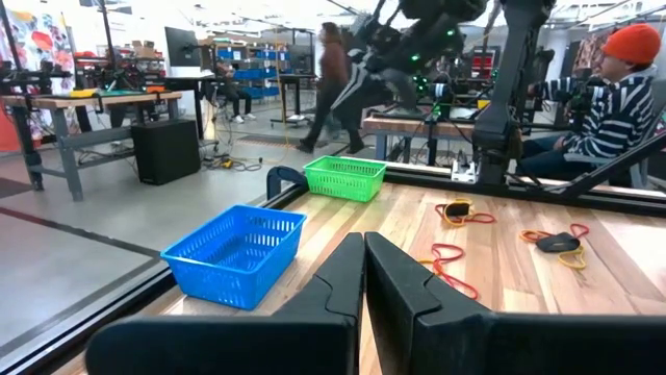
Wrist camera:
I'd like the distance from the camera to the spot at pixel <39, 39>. 3.92 m
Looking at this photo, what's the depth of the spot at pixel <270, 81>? 5.23 m
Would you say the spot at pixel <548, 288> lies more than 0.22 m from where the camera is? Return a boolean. True
